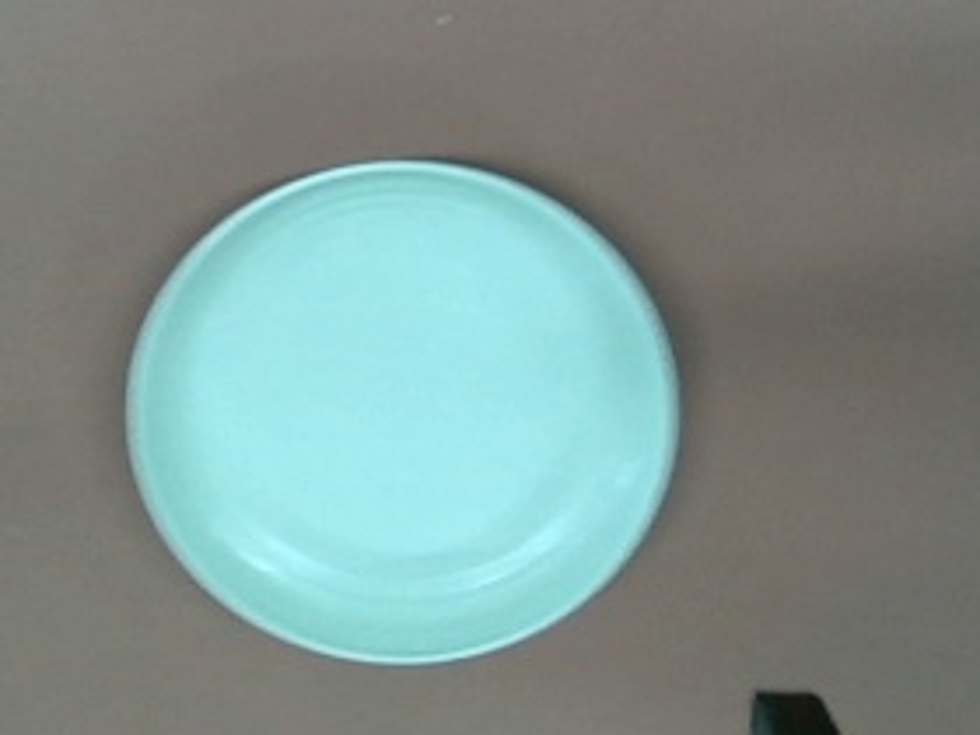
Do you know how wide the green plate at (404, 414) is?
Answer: 7.9 inches
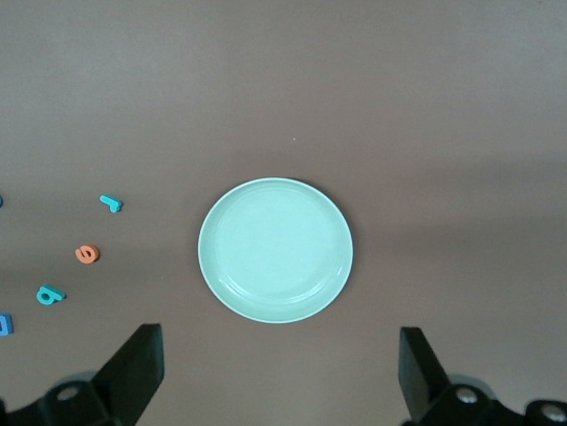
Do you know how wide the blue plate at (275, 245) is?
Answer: 7.8 inches
